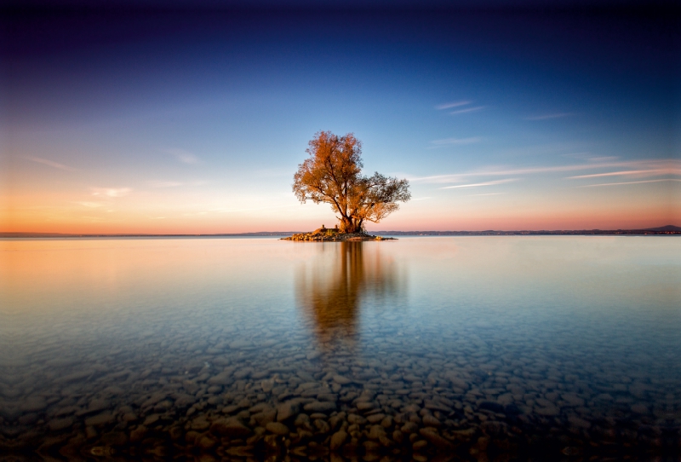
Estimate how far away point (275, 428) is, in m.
2.574
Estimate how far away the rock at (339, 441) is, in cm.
244.7
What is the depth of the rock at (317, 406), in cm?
281.4
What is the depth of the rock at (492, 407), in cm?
281.8
